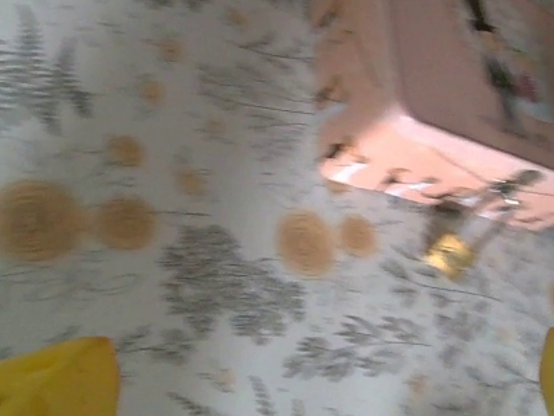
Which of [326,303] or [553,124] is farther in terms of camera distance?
[553,124]

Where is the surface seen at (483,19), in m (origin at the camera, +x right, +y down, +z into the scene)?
(0.151, -0.137, 0.361)

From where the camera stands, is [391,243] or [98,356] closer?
[98,356]

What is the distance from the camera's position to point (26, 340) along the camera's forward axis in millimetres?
232

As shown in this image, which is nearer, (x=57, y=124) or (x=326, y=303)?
(x=57, y=124)

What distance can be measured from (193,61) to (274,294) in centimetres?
15.2

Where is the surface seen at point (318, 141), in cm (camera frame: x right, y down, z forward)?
(2.9, -4.6, 35.4)

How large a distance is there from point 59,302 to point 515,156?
26.9cm

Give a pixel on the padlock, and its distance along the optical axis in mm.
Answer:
[448, 247], 353 mm

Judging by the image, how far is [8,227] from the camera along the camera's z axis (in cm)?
24.3

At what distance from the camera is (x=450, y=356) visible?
0.35 meters

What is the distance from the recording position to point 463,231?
1.307 feet

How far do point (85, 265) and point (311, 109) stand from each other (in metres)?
0.18

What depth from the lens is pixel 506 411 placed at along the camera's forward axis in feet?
1.17

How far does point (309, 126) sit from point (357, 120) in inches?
1.88

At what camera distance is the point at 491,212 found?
404mm

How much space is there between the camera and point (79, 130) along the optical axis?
274mm

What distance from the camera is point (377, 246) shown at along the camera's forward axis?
349mm
